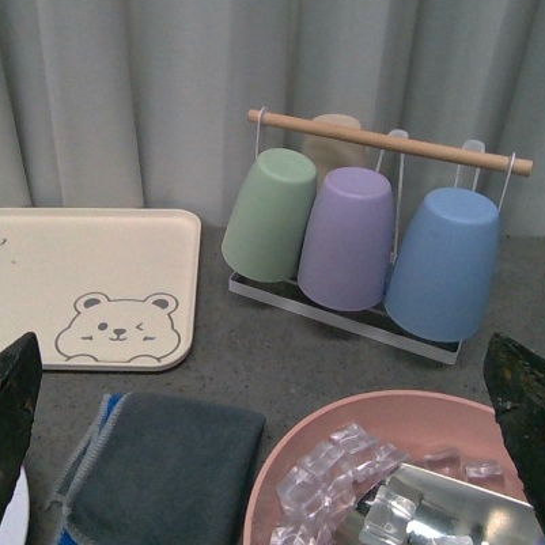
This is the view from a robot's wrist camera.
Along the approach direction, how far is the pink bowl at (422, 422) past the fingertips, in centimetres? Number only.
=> 14.9
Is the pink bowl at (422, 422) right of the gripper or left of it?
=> right
